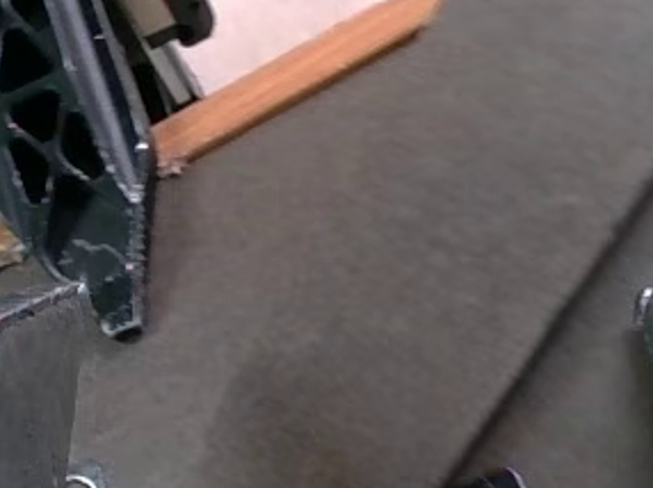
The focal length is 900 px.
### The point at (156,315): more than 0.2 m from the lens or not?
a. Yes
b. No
b.

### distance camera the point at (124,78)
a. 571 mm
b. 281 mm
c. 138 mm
c.

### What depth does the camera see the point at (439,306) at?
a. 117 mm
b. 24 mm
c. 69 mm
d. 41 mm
a.

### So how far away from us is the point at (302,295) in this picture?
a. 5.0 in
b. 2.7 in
a.

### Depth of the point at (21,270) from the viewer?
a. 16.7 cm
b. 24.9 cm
a.

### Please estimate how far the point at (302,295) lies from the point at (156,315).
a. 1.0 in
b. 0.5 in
a.

